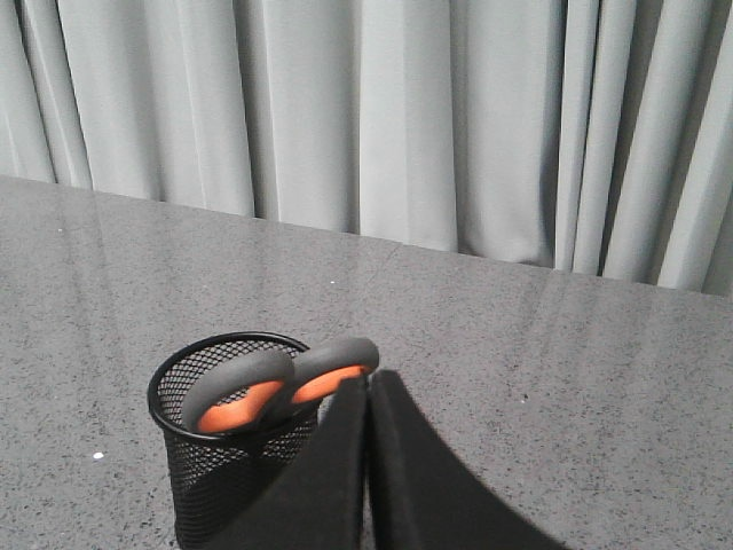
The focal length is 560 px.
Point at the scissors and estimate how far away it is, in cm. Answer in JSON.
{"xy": [276, 395], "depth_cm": 22.3}
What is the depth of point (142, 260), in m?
0.64
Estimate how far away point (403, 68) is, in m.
0.64
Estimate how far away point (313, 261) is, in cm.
65.4
